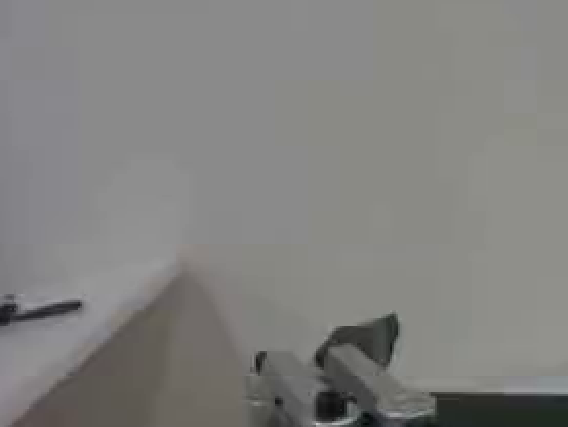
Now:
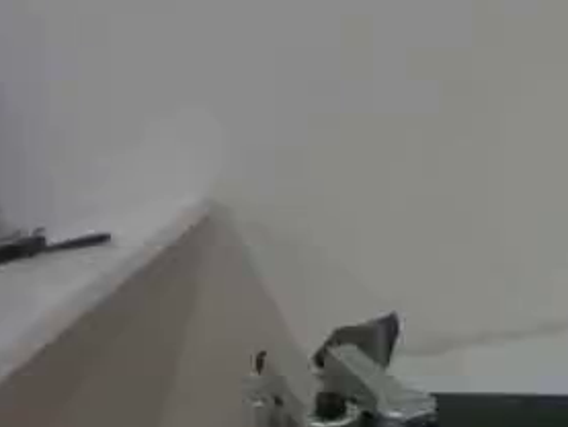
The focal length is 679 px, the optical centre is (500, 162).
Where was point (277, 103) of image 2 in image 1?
[248, 168]
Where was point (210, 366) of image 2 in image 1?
[182, 425]
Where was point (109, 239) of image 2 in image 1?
[81, 305]
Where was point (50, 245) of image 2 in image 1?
[22, 313]
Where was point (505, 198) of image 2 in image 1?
[470, 253]
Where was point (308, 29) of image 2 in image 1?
[277, 97]
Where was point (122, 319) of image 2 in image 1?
[94, 381]
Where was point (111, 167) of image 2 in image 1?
[84, 232]
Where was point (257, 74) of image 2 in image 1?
[228, 141]
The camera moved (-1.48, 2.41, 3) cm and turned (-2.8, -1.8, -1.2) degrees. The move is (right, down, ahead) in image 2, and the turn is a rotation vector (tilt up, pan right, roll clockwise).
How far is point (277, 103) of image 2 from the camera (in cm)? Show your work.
Match in image 1: (248, 168)
Lens distortion: small
With the camera's turn undone = (248, 168) rotated by (2.8, 1.8, 1.2) degrees = (272, 130)
Parallax in y = 130 - 103 = 27 px
Pixels from centre = 130 - 162 = -32 px
Depth = (focal length * move down - pixels from centre * move ahead) / parallax = (679 * 2.41 - (-32) * 3) / 27 = (1636.39 - (-96)) / 27 = 1732.39 / 27 = 64.2 cm
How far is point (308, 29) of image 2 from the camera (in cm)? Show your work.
Match in image 1: (277, 97)
Lens distortion: small
With the camera's turn undone = (277, 97) rotated by (2.8, 1.8, 1.2) degrees = (301, 60)
Parallax in y = 60 - 29 = 31 px
Pixels from centre = 60 - 162 = -102 px
Depth = (focal length * move down - pixels from centre * move ahead) / parallax = (679 * 2.41 - (-102) * 3) / 31 = (1636.39 - (-306)) / 31 = 1942.39 / 31 = 62.7 cm
